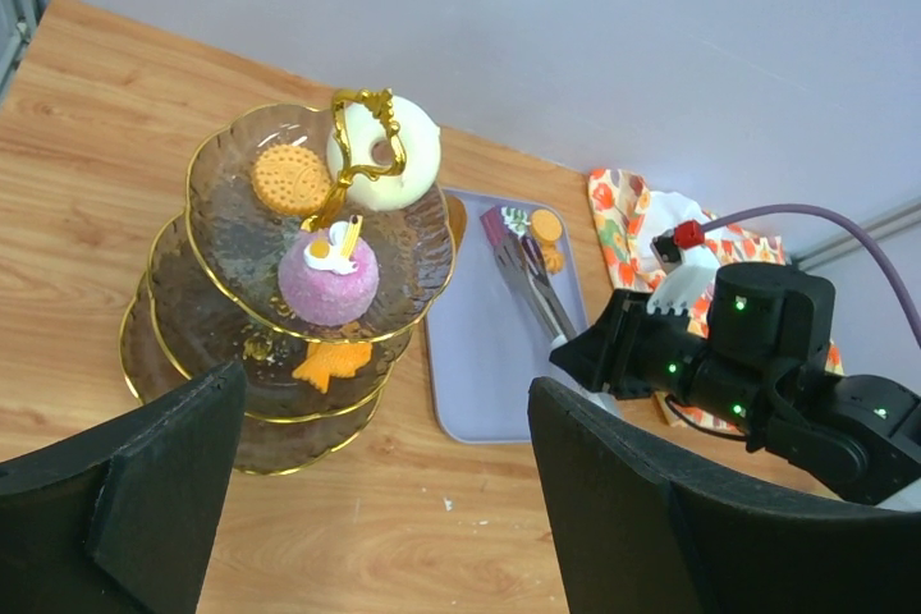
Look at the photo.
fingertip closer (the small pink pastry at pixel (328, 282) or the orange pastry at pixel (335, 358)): the small pink pastry
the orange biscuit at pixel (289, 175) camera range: 0.33 m
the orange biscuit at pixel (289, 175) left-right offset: left 0.06 m
